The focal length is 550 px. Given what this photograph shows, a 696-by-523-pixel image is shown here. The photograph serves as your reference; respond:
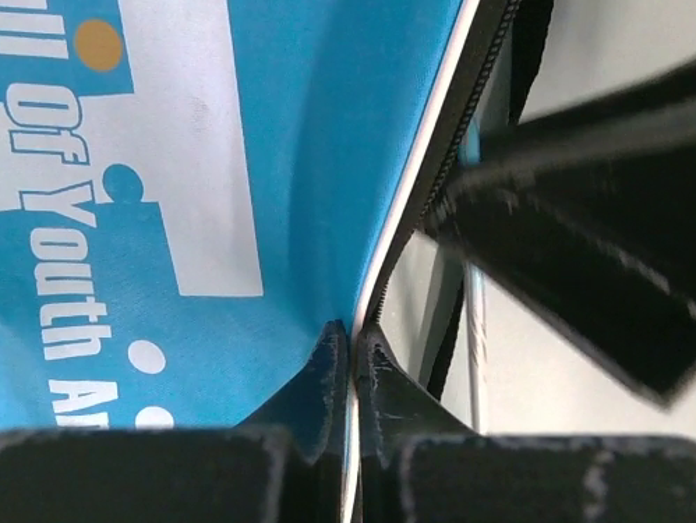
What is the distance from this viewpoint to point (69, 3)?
114 mm

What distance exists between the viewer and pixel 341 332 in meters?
0.134

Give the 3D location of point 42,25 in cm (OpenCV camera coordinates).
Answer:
(-6.4, -4.9, 11.5)

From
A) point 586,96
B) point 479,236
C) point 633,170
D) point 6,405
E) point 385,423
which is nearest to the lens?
point 385,423

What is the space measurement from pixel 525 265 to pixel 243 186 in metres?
0.070

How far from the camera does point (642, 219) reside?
10.9 centimetres

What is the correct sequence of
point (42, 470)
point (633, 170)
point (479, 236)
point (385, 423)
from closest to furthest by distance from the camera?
point (42, 470) → point (385, 423) → point (633, 170) → point (479, 236)

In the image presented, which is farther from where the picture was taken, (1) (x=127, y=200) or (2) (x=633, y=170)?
(1) (x=127, y=200)

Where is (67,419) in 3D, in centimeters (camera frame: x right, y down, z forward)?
(-8.2, 4.6, 16.0)

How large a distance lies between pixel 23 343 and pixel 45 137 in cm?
5.9

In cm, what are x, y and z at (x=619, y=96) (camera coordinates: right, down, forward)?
(5.7, -3.4, 11.1)

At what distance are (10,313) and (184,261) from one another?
49 millimetres

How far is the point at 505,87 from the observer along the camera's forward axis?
20.8 centimetres

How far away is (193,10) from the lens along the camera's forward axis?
0.378 ft

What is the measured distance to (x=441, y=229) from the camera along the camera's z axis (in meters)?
0.134

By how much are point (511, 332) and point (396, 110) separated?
15.8 cm

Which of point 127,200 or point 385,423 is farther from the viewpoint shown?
point 127,200

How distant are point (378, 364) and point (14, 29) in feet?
0.338

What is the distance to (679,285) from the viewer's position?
0.109m

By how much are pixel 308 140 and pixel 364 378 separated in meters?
0.058

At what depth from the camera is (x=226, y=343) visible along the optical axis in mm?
152

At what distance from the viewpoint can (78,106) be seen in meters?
0.124

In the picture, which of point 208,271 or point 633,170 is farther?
point 208,271
